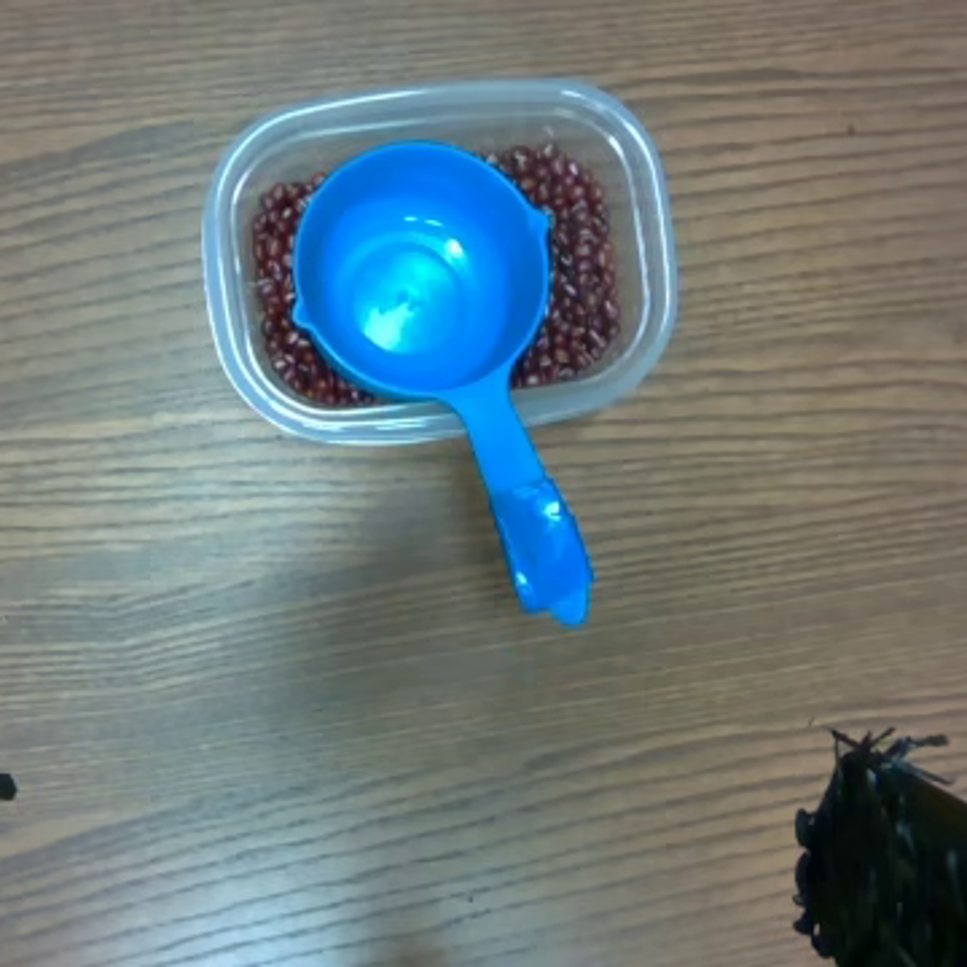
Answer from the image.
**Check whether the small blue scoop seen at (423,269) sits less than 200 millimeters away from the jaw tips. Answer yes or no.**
no

